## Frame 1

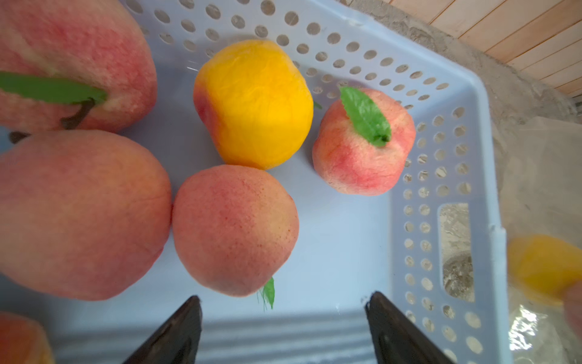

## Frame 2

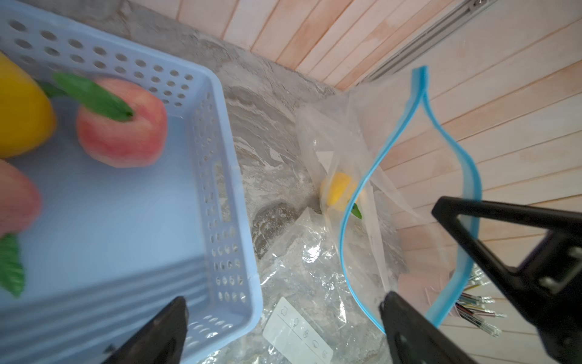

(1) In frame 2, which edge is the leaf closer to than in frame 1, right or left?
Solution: Left
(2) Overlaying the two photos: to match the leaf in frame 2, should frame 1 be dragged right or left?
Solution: Left
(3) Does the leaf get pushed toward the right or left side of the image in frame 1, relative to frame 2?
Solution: Right
